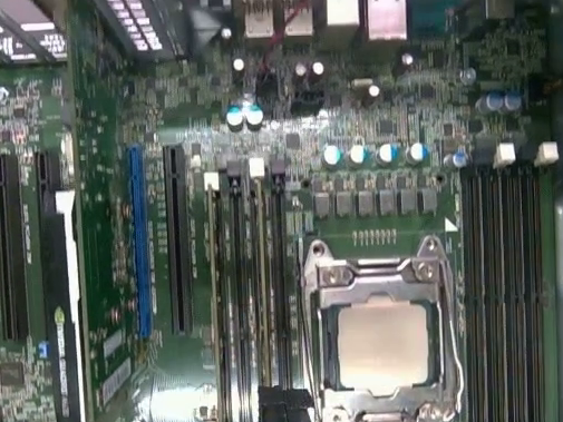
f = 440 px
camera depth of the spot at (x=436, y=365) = 8 inches
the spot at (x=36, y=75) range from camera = 8 inches
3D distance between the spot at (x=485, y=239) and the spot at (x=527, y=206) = 1 inch
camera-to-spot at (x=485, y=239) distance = 9 inches
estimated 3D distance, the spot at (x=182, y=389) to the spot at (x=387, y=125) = 6 inches
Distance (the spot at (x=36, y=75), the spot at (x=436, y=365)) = 9 inches
